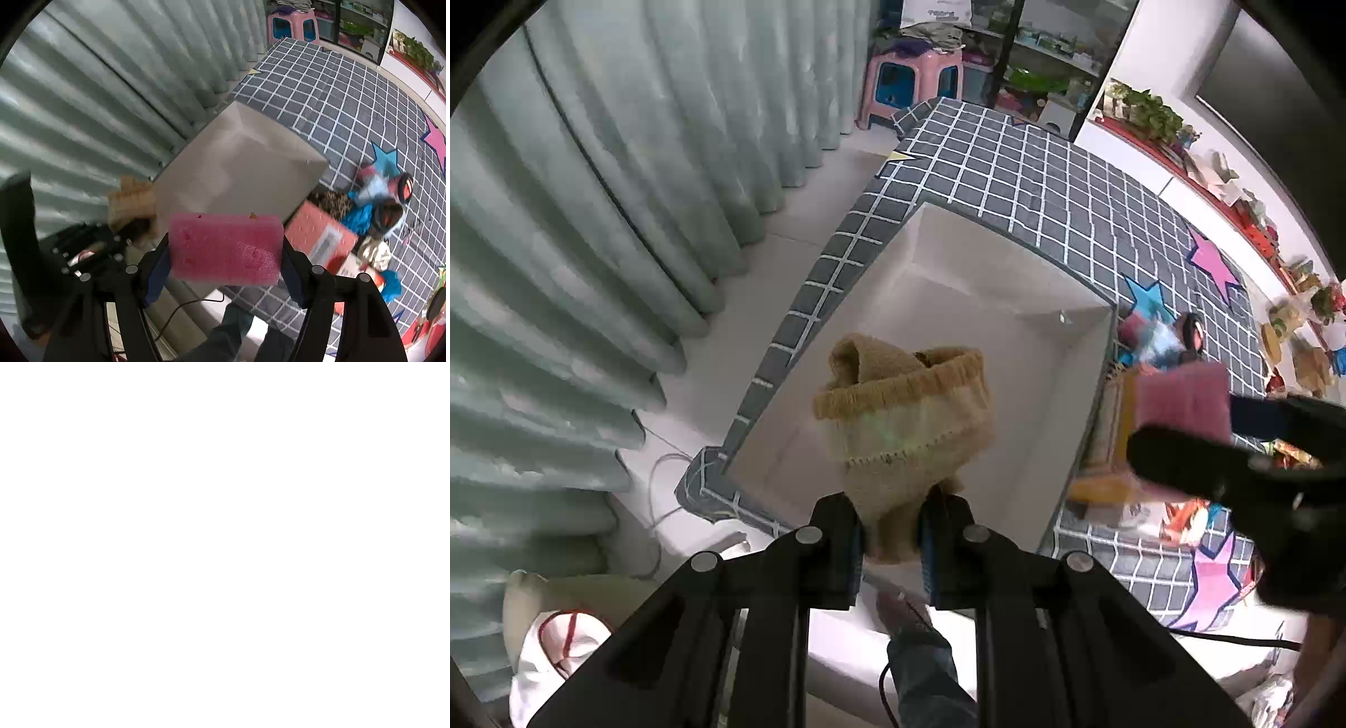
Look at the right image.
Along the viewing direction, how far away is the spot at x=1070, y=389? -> 284 millimetres.
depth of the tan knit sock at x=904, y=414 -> 86 millimetres.
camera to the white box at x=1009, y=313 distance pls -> 350 millimetres.
